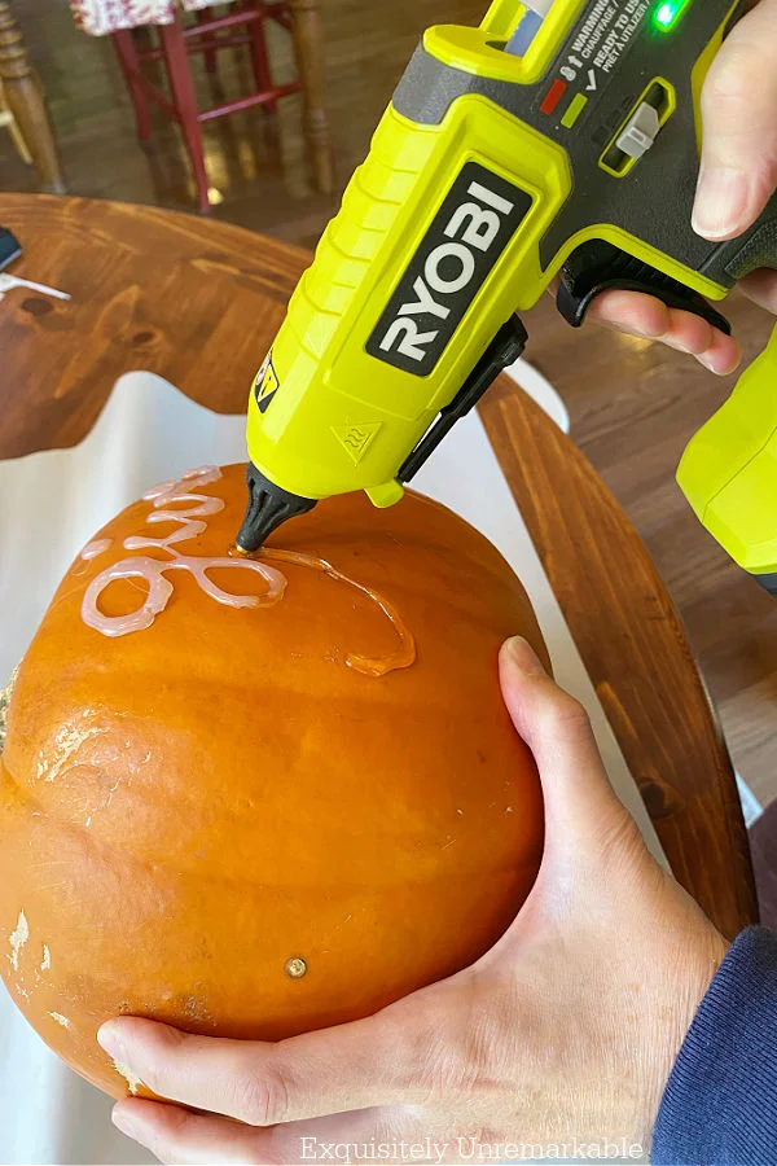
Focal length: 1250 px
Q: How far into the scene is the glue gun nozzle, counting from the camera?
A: It's 33.4 centimeters away.
